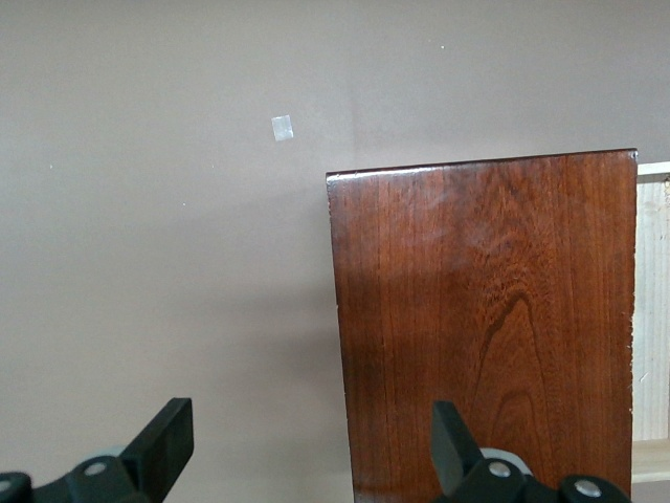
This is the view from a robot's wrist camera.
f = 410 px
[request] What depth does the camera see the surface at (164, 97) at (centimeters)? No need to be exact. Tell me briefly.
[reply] The surface at (164, 97) lies at roughly 53 centimeters from the camera.
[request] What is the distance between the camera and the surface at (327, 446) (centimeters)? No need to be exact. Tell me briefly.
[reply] Measured from the camera, the surface at (327, 446) is 59 centimeters away.
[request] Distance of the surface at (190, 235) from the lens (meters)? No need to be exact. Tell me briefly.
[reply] The range from the camera to the surface at (190, 235) is 0.55 meters.
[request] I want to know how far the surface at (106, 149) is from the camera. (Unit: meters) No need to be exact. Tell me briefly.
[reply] In camera coordinates, the surface at (106, 149) has a depth of 0.54 meters.
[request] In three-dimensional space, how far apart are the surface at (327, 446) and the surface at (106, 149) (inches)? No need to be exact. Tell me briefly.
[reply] From the surface at (327, 446) to the surface at (106, 149) it is 20 inches.
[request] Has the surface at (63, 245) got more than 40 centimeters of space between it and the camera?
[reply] yes
